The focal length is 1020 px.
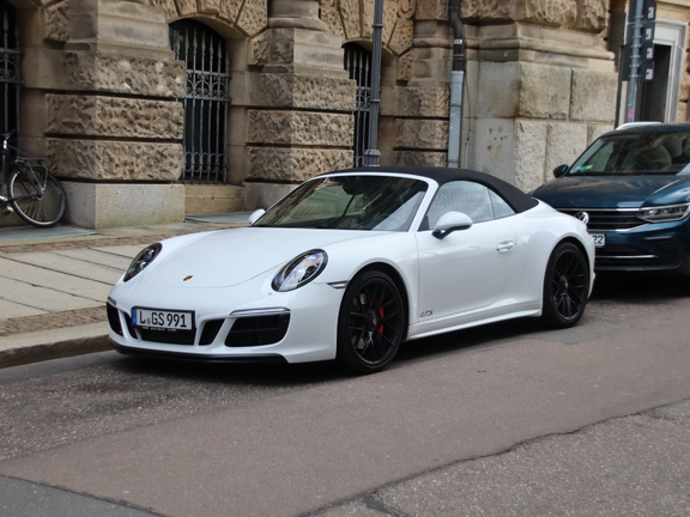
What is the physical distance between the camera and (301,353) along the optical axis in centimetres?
598

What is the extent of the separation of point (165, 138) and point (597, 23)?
944cm

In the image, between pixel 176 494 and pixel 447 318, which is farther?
pixel 447 318

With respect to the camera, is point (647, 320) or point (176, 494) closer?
point (176, 494)

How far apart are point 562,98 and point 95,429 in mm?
14164

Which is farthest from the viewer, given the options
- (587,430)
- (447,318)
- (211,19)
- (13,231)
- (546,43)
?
(546,43)

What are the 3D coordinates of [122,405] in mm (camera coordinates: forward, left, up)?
(5607, 1217, -804)

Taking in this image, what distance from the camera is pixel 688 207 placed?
9726 mm

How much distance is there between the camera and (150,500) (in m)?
4.10

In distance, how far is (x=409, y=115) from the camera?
702 inches

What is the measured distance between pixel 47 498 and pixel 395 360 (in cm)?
316

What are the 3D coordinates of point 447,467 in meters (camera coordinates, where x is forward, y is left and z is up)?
(4.59, -0.46, -0.94)

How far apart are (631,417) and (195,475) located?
2467 mm

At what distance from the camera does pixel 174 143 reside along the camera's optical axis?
1302cm

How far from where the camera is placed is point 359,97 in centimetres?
1730

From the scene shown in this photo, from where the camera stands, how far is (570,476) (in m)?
4.50

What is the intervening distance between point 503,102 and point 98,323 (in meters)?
11.4

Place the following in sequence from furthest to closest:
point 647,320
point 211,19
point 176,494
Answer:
1. point 211,19
2. point 647,320
3. point 176,494

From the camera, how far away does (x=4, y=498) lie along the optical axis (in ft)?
13.6

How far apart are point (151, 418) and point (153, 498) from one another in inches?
48.9

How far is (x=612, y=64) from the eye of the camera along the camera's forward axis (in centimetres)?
1918

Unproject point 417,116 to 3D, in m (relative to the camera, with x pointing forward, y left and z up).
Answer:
(17.77, -1.26, 2.46)

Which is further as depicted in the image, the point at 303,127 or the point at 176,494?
the point at 303,127
